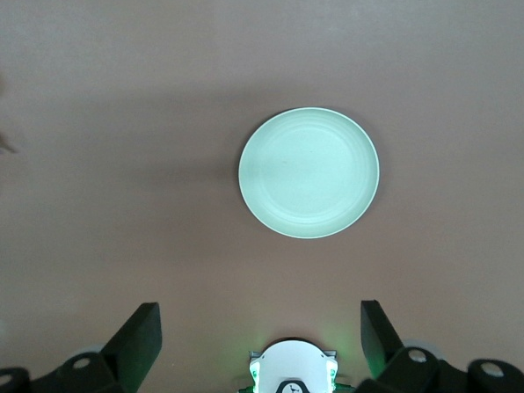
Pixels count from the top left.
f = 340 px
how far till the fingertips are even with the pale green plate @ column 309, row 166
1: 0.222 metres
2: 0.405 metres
2
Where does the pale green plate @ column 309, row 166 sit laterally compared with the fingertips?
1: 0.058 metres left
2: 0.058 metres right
2
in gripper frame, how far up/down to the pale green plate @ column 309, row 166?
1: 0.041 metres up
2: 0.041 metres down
1
